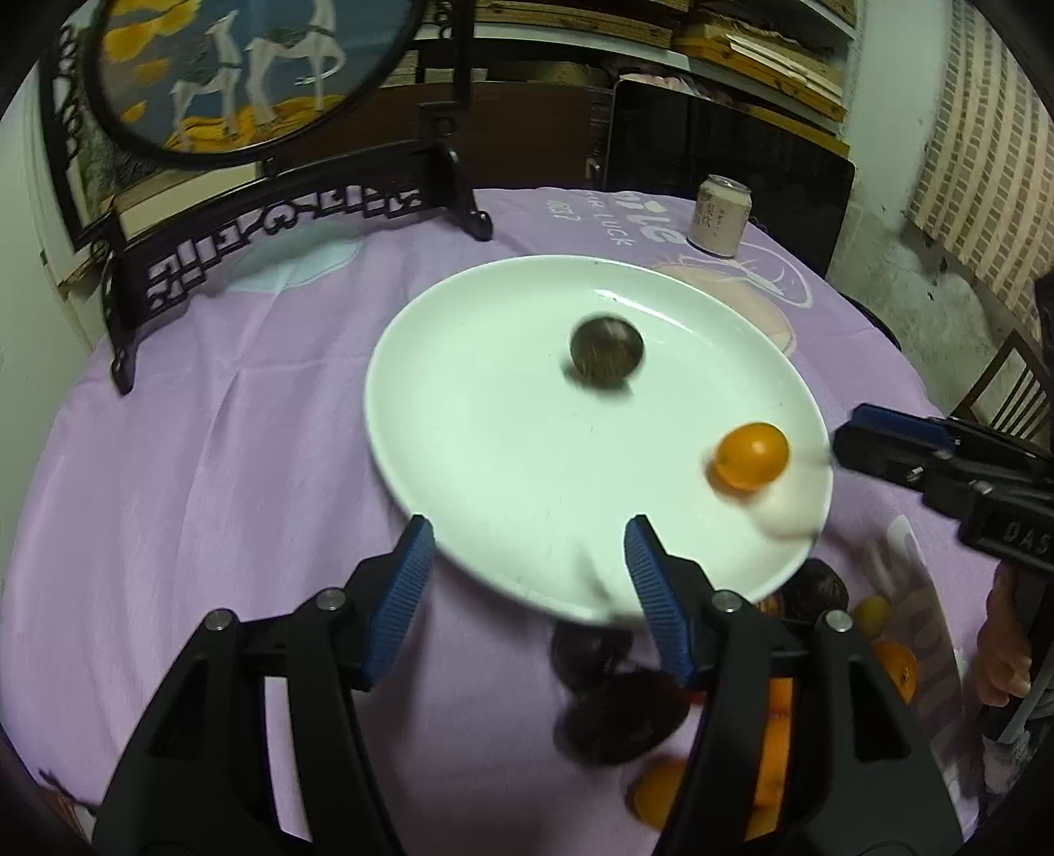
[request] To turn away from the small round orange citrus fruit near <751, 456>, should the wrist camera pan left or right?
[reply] left
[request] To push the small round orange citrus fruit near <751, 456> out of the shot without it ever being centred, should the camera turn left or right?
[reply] left
